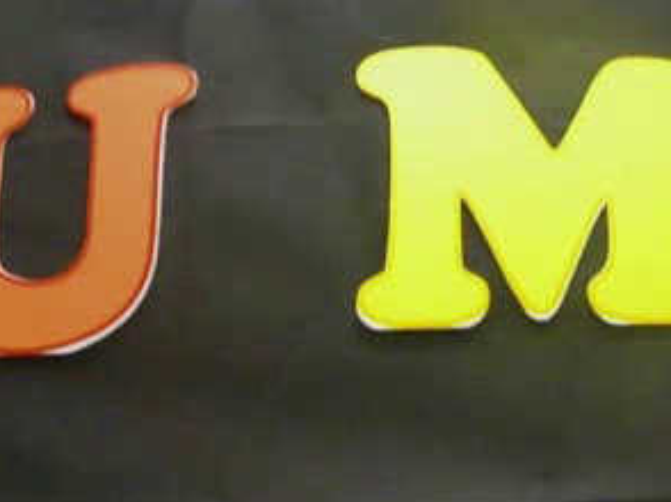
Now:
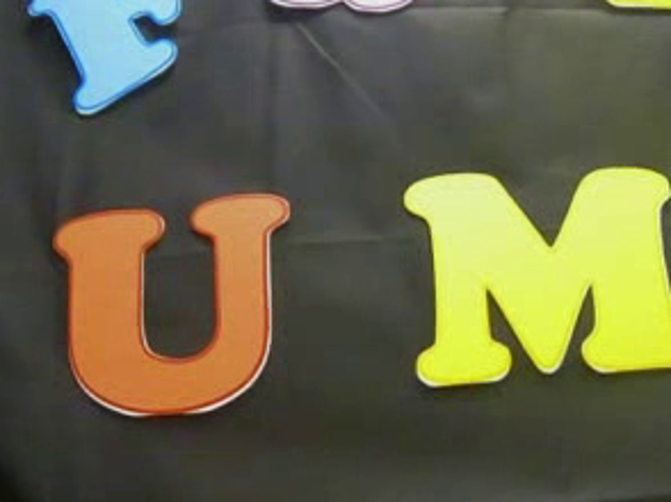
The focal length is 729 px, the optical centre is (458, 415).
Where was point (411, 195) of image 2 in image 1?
[367, 70]
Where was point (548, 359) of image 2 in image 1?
[541, 300]
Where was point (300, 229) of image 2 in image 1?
[209, 109]
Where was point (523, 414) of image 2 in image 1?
[500, 377]
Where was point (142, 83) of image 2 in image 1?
out of view
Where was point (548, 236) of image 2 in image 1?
[551, 134]
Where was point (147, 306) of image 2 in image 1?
[3, 210]
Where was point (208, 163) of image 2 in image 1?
[102, 29]
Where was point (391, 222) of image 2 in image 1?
[335, 105]
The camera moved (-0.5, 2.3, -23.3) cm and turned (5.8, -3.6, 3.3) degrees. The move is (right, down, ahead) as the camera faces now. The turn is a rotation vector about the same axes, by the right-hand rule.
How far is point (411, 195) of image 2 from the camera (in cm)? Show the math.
Same point in image 1: (367, 70)
Lens distortion: too large to triangulate
Depth: about 82.3 cm
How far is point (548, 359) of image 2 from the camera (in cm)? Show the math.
Same point in image 1: (541, 300)
Lens distortion: too large to triangulate
Depth: about 82.5 cm
